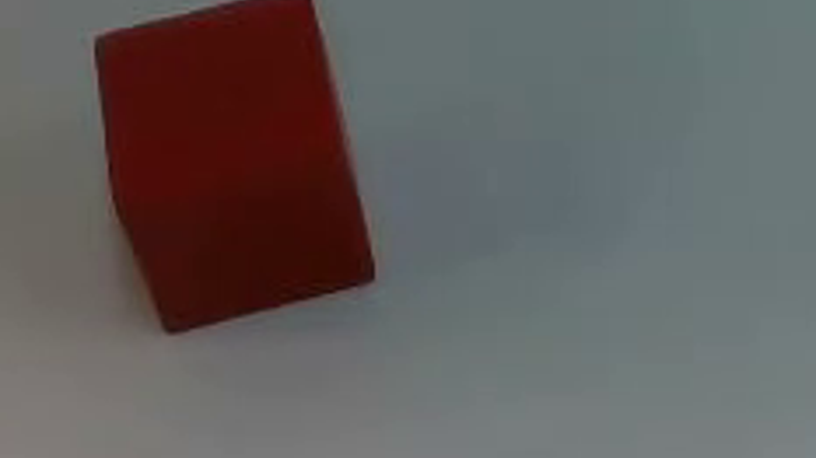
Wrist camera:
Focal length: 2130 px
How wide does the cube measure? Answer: approx. 4.9 cm
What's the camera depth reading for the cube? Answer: approx. 44.5 cm
